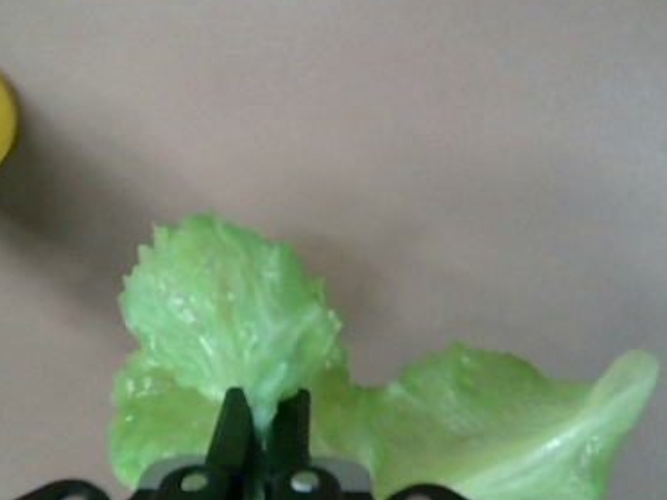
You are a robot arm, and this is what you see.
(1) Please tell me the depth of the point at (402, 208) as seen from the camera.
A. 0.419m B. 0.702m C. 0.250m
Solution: C
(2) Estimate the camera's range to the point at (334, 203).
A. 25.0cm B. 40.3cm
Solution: A
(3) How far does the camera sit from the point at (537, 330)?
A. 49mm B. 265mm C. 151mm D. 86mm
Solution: B
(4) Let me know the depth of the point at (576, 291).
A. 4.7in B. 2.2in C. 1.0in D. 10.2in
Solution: D
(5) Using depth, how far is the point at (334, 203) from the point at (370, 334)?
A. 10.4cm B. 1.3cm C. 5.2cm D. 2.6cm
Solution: C
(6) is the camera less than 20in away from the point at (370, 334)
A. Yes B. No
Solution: A
